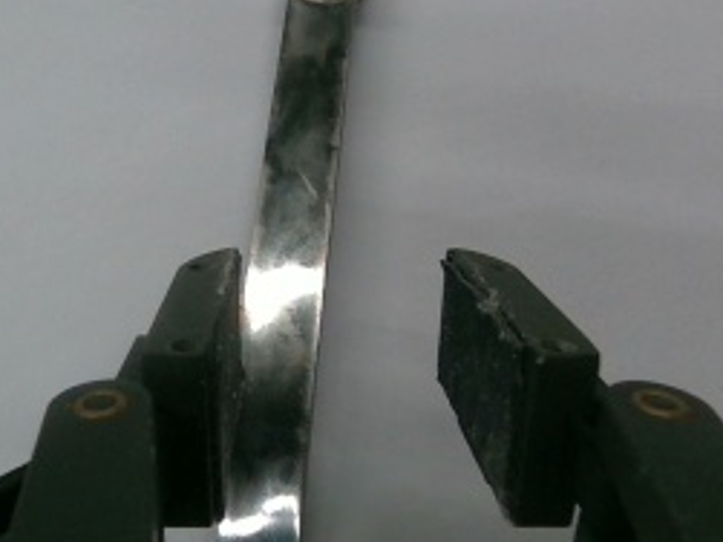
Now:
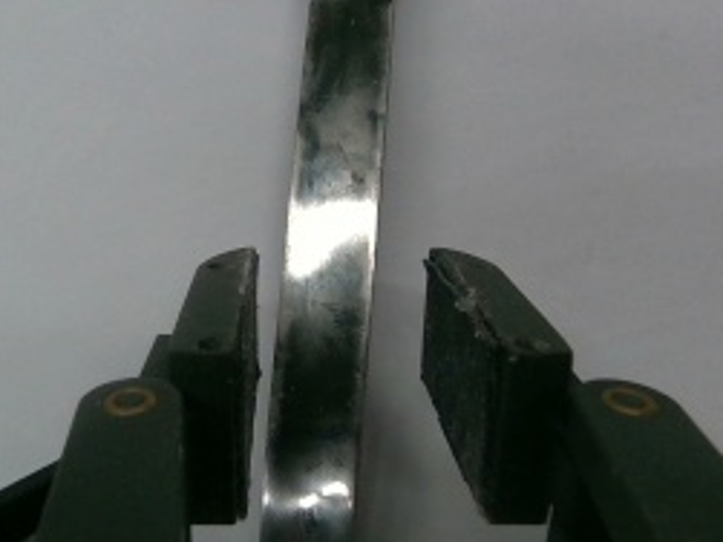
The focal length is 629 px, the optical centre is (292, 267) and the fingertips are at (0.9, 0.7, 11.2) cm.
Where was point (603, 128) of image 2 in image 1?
[538, 168]
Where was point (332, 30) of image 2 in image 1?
[296, 79]
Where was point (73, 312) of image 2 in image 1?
[63, 320]
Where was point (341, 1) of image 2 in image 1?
[304, 55]
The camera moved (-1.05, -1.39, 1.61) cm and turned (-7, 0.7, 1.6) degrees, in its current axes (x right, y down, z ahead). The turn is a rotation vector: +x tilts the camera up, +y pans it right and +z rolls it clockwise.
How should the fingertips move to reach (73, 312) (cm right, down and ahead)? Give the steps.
Same point in image 1: (63, 320)
Lens distortion: small
Corrected for the turn = (63, 320) rotated by (7, -0.7, -1.6) degrees = (56, 250)
Parallax in y = 250 - 312 = -62 px
Pixels from centre = 250 - 267 = -17 px
Depth = (focal length * move down - pixels from centre * move ahead) / parallax = (629 * (-1.39) - (-17) * 1.61) / (-62) = (-874.31 - (-27.37)) / (-62) = -846.94 / (-62) = 13.7 cm
Right of the camera = (x - centre x) * depth / focal length = (73 - 292) * 13.7 / 629 = -4.8 cm
Down from the camera = (y - centre y) * depth / focal length = (312 - 267) * 13.7 / 629 = 1.0 cm
Offset = (right, down, depth) - fingertips = (-4.8, 1.0, 13.7) - (0.9, 0.7, 11.2) = (-5.7, 0.3, 2.5) cm
Between the fingers? no
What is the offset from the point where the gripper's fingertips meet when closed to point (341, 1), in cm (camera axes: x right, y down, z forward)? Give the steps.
Same point in image 1: (304, 55)
Lens distortion: small
Corrected for the turn = (304, 55) rotated by (7, -0.7, -1.6) degrees = (289, -35)
Parallax in x = 289 - 341 = -52 px
Pixels from centre = 289 - 292 = -3 px
Depth = (focal length * move right - pixels from centre * move ahead) / parallax = (629 * (-1.05) - (-3) * 1.61) / (-52) = (-660.45 - (-4.83)) / (-52) = -655.62 / (-52) = 12.6 cm
Right of the camera = (x - centre x) * depth / focal length = (341 - 292) * 12.6 / 629 = 1.0 cm
Down from the camera = (y - centre y) * depth / focal length = (1 - 267) * 12.6 / 629 = -5.3 cm
Offset = (right, down, depth) - fingertips = (1.0, -5.3, 12.6) - (0.9, 0.7, 11.2) = (0.1, -6.0, 1.4) cm
Between the fingers? no
